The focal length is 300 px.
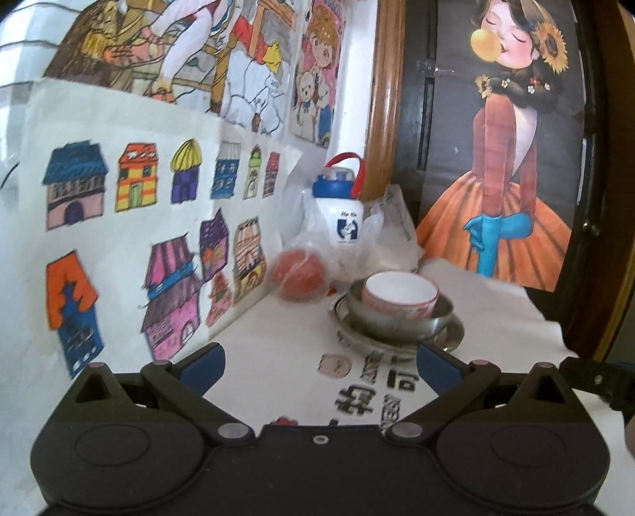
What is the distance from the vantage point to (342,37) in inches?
20.49

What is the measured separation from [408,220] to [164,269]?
39.9 cm

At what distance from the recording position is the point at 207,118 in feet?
0.73

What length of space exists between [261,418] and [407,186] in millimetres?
863

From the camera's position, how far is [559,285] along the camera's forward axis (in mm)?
853

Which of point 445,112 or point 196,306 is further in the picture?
point 445,112

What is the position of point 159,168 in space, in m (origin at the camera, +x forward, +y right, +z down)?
(0.191, -0.121, -0.080)

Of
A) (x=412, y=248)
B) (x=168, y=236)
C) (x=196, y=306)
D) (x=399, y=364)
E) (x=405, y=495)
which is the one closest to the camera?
(x=405, y=495)

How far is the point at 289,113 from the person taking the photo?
0.39 m

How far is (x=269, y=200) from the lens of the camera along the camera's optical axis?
400 millimetres

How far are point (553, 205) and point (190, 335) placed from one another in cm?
111.8

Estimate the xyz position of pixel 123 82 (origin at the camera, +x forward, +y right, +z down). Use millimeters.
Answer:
(131, -128, -126)

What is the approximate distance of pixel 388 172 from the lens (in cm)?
71.0

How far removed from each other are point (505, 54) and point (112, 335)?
48.32 inches

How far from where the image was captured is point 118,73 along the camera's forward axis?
0.12m

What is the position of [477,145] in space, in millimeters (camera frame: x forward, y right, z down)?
(799, 510, -418)

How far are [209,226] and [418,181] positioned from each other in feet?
2.60

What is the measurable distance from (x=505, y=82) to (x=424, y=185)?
498 mm

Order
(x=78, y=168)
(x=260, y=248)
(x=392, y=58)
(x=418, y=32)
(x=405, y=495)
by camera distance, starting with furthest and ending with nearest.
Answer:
(x=418, y=32), (x=392, y=58), (x=260, y=248), (x=78, y=168), (x=405, y=495)

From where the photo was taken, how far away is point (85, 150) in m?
0.12

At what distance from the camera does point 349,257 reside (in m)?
0.48

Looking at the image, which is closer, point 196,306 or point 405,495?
point 405,495

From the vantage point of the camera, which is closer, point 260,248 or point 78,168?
point 78,168
